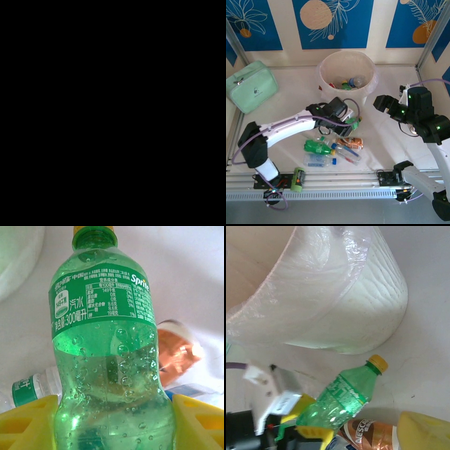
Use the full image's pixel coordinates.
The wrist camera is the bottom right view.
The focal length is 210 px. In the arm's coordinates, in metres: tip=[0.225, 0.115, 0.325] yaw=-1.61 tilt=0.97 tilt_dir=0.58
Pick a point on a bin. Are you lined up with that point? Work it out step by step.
Bin: at (362, 314)
Where the gripper would land if lowered vertically: (438, 410)
Offset right in the picture: about -0.052 m
Offset up in the picture: about 0.128 m
Picture right, in the arm's axes = (cos(yaw), sin(yaw)) = (cos(-1.61), sin(-1.61)) = (-0.039, -0.999)
Picture up, in the arm's axes = (-sin(yaw), cos(yaw)) = (0.999, -0.039)
Move = offset right * picture right + offset up * picture up = -0.052 * (-0.039, -0.999) + 0.128 * (0.999, -0.039) = (0.130, 0.047) m
New position = tip + move = (0.225, 0.115) + (0.130, 0.047) = (0.355, 0.162) m
Distance to move = sqrt(0.130^2 + 0.047^2) = 0.138 m
Lined up (within 0.02 m)? 0.138 >= 0.02, so no
